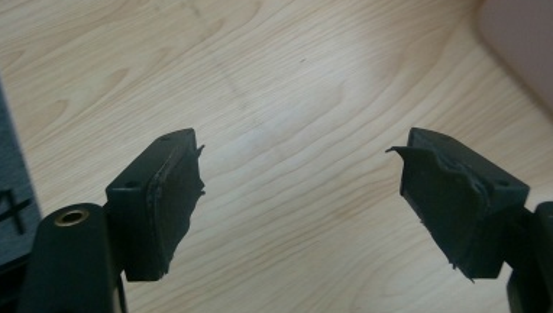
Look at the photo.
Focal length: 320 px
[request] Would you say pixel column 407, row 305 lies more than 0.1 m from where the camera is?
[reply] yes
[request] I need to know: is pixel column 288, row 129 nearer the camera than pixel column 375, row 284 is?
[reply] no
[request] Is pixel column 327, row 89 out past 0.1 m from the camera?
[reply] yes
